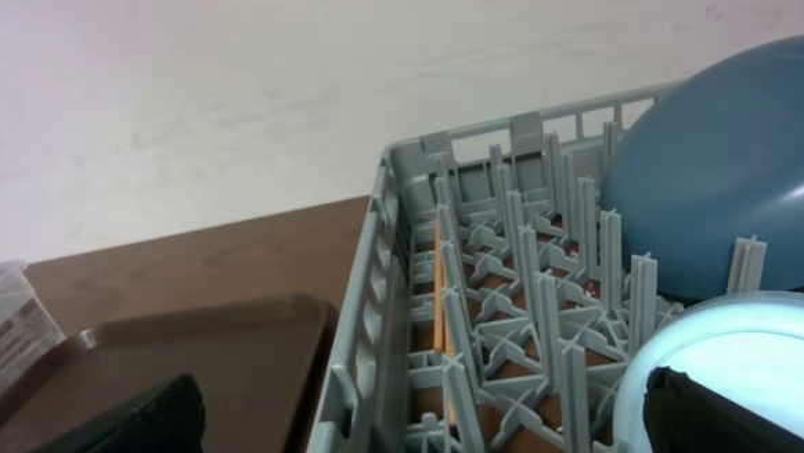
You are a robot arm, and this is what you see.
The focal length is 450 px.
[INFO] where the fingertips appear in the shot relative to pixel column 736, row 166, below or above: Below
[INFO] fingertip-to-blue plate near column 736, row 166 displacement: Right: 7.1 in, up: 0.3 in, forward: 7.0 in
